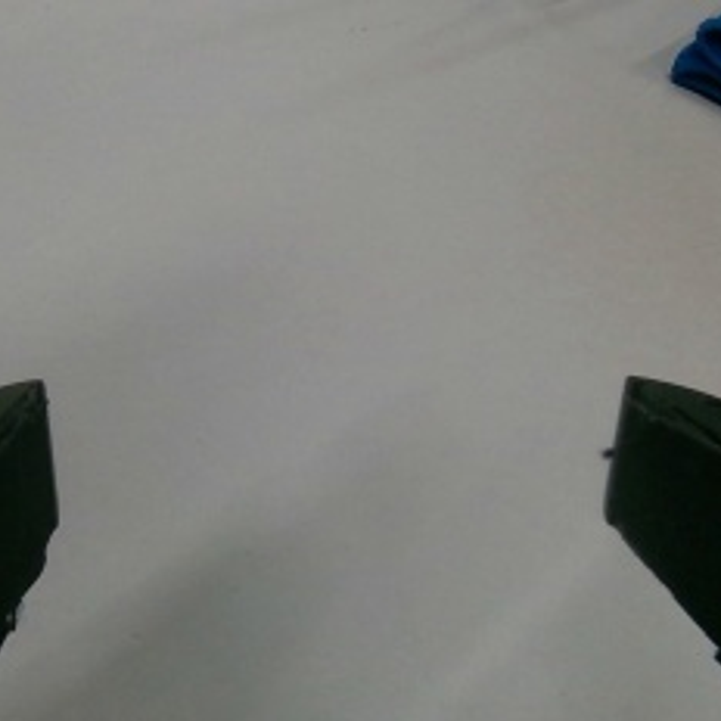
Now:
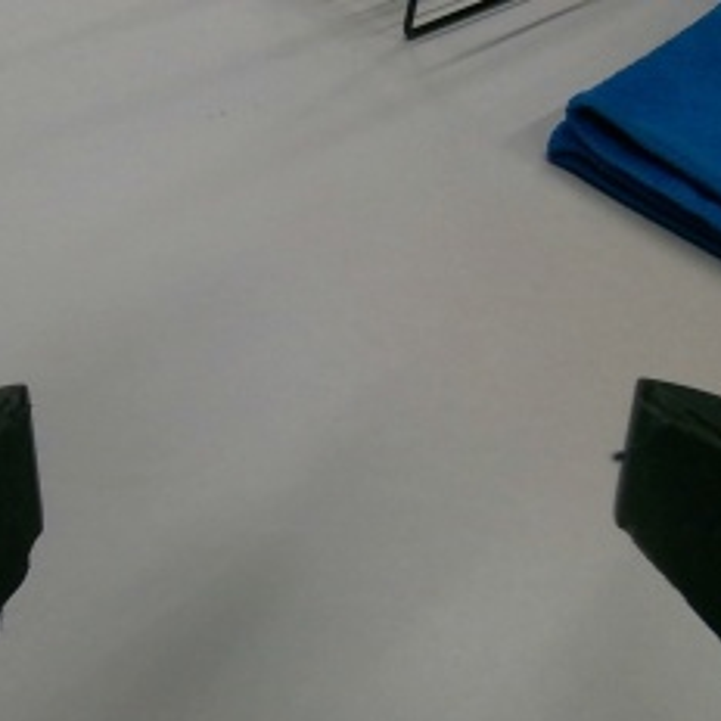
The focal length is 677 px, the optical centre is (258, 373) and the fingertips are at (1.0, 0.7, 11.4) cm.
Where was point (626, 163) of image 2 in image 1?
out of view
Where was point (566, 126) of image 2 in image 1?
[695, 49]
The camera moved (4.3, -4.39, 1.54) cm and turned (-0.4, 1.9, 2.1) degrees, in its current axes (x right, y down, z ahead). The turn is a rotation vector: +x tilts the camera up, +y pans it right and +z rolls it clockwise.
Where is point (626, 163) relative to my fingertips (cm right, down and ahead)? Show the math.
Match in image 1: out of view, so can't triangulate
Depth ~ 24.2 cm
Right of the camera ~ 13.3 cm
Down from the camera ~ -7.6 cm
Offset = (right, down, depth) - fingertips = (13.3, -7.6, 24.2) - (1.0, 0.7, 11.4) = (12.3, -8.3, 12.8) cm
If I closed now, would that point be between the fingertips? no
